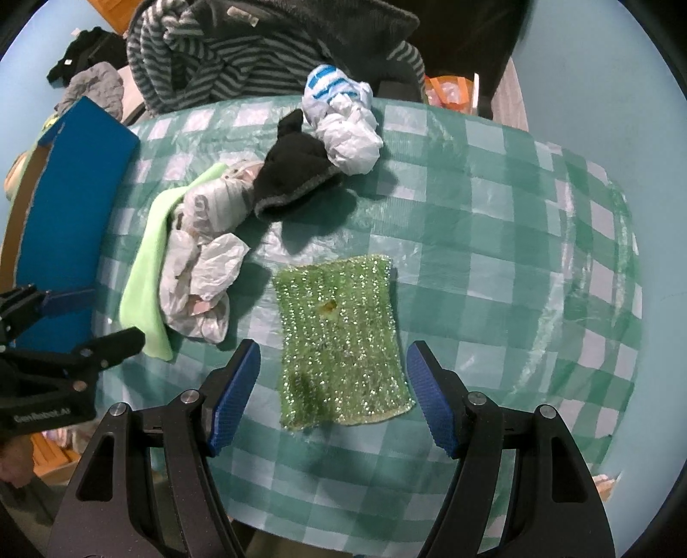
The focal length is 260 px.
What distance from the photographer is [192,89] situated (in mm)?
349

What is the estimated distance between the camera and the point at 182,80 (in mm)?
344

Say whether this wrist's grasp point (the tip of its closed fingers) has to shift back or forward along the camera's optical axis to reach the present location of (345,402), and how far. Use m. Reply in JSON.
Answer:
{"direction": "forward", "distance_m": 0.019}

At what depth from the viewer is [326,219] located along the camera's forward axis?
17.9 centimetres

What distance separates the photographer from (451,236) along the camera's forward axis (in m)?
0.164

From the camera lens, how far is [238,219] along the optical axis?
16.6 cm

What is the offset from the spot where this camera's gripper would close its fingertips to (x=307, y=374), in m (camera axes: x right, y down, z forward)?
(-0.016, 0.021, 0.021)

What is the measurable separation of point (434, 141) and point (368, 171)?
0.069m

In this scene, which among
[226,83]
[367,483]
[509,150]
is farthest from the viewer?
[226,83]

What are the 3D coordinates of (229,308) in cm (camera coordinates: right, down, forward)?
(-7.1, 2.1, 17.2)

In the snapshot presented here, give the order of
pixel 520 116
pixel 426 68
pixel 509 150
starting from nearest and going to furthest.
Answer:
pixel 509 150 → pixel 520 116 → pixel 426 68

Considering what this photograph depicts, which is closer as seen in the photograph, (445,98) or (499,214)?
(499,214)

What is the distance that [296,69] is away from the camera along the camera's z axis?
321 millimetres

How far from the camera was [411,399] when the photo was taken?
149 millimetres

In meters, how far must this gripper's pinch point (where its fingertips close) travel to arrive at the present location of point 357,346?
0.023

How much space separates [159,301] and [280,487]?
0.167m

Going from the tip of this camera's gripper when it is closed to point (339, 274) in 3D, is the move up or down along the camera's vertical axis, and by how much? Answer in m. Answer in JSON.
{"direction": "up", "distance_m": 0.038}

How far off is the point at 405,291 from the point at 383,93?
261 mm

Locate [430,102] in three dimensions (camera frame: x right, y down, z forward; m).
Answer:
(0.280, -0.499, 0.599)

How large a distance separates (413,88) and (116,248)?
41.3cm

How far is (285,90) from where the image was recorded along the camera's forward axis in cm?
37.1

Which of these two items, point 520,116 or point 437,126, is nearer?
point 437,126

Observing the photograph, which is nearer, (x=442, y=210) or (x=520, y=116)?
(x=442, y=210)

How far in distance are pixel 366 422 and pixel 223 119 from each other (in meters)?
0.289

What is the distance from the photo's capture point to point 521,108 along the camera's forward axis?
1.536 ft

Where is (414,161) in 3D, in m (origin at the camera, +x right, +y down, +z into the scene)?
(0.061, -0.086, 0.176)
